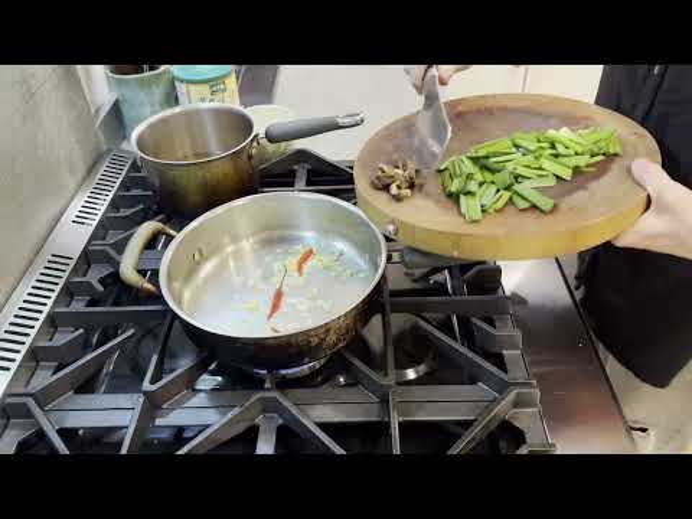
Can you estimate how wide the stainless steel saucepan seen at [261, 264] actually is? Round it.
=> The stainless steel saucepan seen at [261, 264]: about 0.21 m.
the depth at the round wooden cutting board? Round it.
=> Maybe 1.02 m.
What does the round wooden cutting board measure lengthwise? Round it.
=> Approximately 0.34 m.
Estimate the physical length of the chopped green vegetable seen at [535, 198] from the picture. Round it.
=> 0.05 m.
